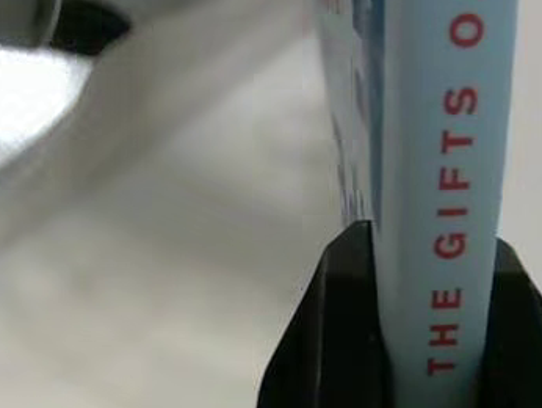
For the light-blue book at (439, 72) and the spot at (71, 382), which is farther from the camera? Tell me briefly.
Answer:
The spot at (71, 382) is further.
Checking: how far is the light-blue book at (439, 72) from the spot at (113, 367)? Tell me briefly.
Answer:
About 34.3 cm.
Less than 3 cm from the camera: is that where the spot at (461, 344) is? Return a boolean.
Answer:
False
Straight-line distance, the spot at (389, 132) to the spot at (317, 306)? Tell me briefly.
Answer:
That's roughly 2.4 cm.
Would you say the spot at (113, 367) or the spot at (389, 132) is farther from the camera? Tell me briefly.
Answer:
the spot at (113, 367)
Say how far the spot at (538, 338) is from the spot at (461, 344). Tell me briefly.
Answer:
Somewhere around 1.0 cm.
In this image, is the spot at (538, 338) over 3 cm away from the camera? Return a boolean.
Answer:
True
